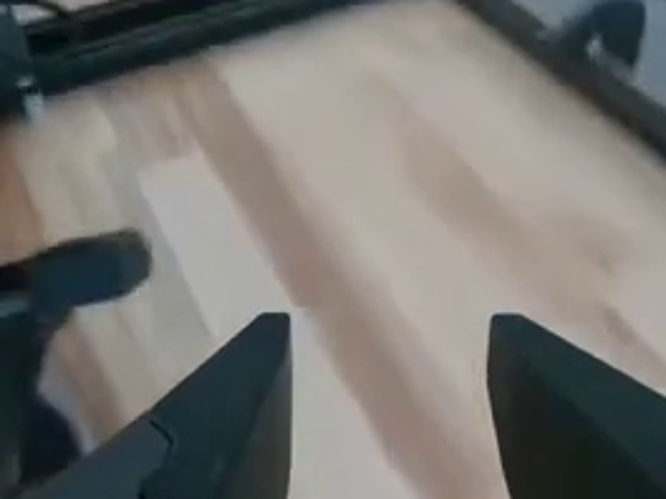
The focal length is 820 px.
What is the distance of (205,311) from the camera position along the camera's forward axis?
40.5cm

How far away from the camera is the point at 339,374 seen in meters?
0.376

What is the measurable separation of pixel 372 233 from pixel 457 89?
0.465 ft

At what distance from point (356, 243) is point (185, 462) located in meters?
0.367

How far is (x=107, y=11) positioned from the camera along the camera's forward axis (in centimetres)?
58.3

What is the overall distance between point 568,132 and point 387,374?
20.6 centimetres

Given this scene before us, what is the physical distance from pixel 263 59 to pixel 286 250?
186mm

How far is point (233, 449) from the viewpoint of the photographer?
2.72 inches

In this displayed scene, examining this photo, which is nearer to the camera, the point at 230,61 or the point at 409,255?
the point at 409,255

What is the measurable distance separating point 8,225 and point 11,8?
0.704 ft

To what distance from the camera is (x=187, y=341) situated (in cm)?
39.3

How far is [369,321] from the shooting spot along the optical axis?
397mm

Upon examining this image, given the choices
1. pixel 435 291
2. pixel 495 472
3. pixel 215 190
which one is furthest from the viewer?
pixel 215 190

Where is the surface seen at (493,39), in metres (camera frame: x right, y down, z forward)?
(0.111, -0.147, 0.565)

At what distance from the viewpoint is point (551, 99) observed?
0.513m

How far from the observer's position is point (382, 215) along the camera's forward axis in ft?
1.468

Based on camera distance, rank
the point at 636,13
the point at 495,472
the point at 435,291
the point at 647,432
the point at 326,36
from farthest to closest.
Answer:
the point at 326,36 > the point at 636,13 > the point at 435,291 > the point at 495,472 > the point at 647,432

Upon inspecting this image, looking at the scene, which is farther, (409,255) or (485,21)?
(485,21)

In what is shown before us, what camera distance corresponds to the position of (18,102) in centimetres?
52.4

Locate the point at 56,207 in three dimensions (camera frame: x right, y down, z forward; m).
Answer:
(-0.157, -0.024, 0.461)

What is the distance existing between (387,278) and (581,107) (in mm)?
187

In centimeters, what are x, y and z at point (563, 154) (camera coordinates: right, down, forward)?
(13.3, -5.5, 47.5)

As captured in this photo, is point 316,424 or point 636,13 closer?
point 316,424
